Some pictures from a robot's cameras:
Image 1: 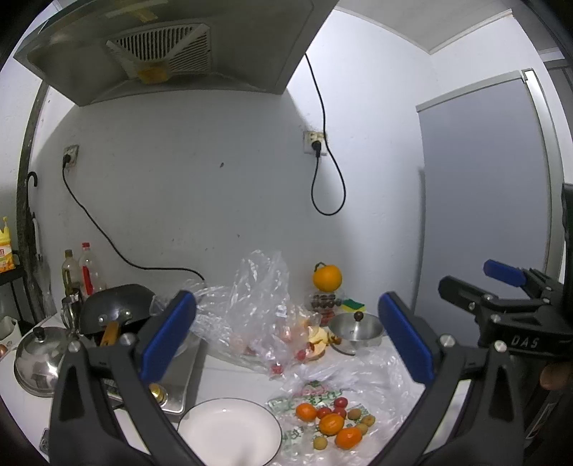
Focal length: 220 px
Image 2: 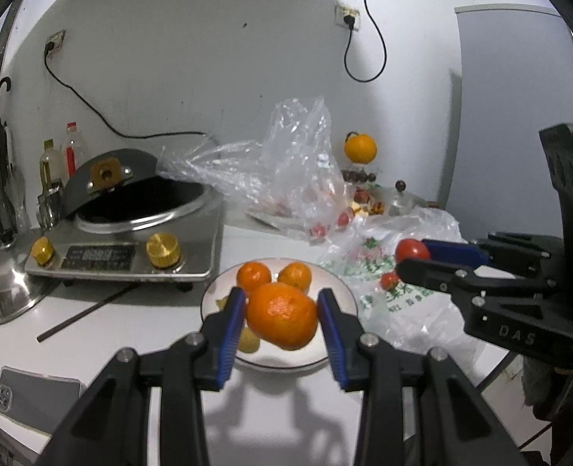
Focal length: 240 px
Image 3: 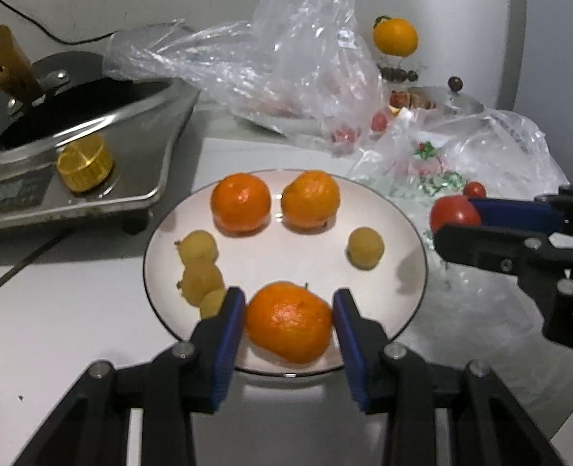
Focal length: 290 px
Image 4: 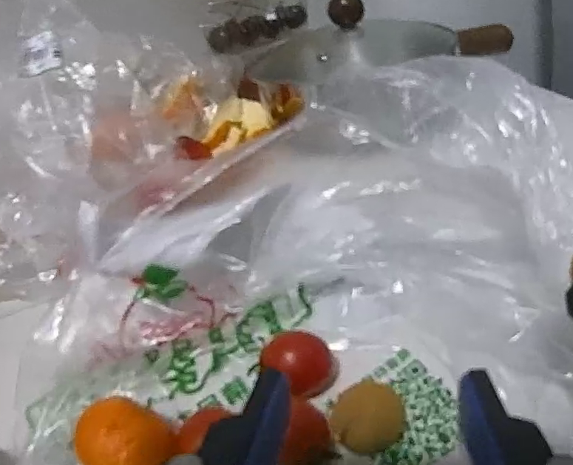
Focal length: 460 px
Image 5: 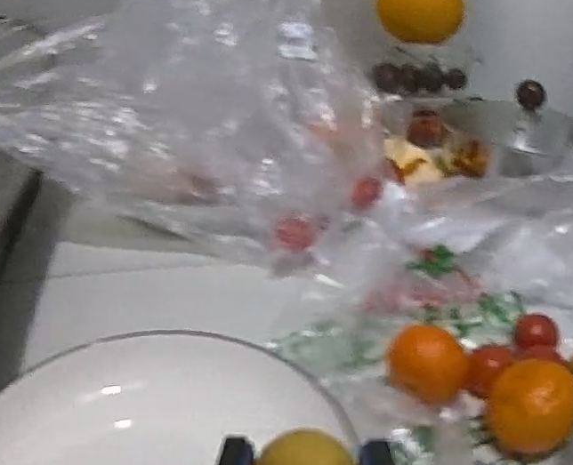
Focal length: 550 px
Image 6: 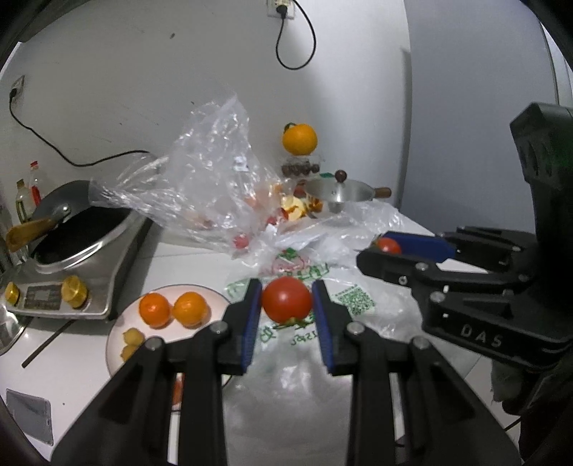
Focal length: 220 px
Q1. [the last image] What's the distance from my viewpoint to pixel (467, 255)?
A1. 4.6 in

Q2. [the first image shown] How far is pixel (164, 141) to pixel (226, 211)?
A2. 13.3 in

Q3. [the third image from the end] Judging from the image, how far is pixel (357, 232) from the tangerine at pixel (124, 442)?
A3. 5.3 in

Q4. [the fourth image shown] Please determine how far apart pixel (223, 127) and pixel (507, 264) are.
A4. 9.7 in

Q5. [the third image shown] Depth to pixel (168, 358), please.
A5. 2.9 in

